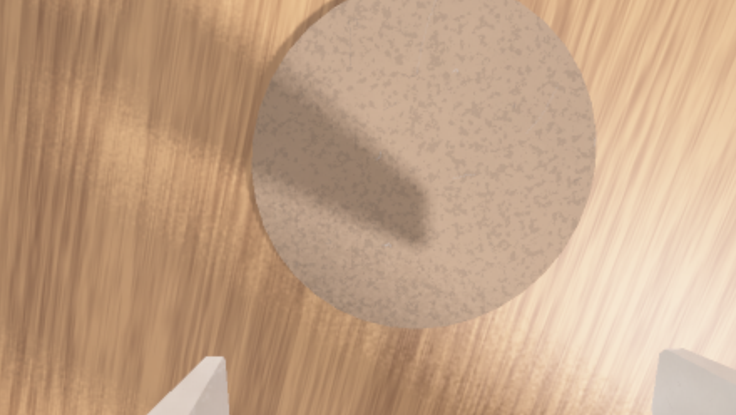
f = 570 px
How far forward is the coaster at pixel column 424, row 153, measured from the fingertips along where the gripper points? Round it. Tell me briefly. Approximately 0.06 meters.
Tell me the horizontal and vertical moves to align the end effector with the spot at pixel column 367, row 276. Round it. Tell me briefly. Roughly 0.01 meters to the left and 0.01 meters up.
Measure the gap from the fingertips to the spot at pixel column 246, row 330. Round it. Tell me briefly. About 0.09 meters straight-line.
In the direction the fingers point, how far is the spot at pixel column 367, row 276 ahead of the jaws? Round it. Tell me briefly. That'd be 0.06 meters.
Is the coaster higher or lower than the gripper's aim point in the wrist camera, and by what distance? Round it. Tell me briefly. Estimate: 0.05 meters up.
